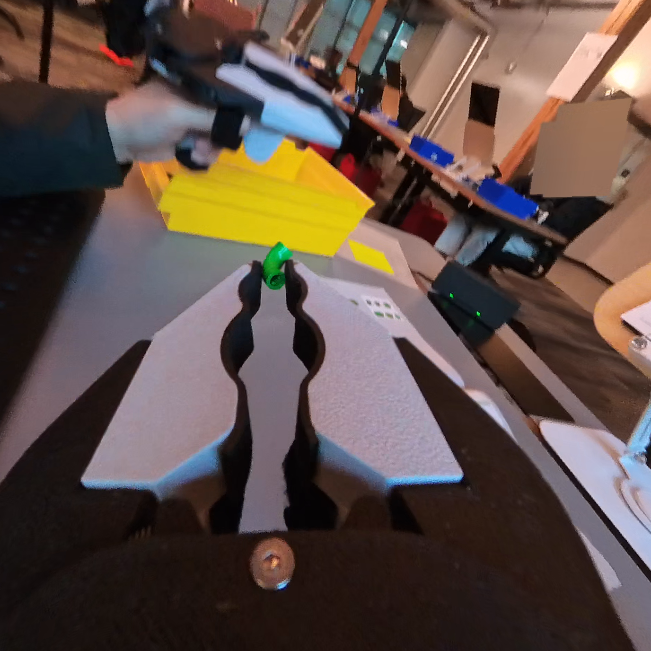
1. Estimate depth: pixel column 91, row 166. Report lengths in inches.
around 11.9 inches
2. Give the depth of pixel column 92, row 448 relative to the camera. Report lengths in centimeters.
around 6.6 centimeters
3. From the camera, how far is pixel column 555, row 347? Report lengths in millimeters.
around 3184 millimeters
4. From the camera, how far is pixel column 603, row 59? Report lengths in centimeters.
around 292.6 centimeters
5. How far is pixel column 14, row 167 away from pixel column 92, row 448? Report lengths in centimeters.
around 33.8 centimeters
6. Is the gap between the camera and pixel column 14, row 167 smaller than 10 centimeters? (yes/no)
no
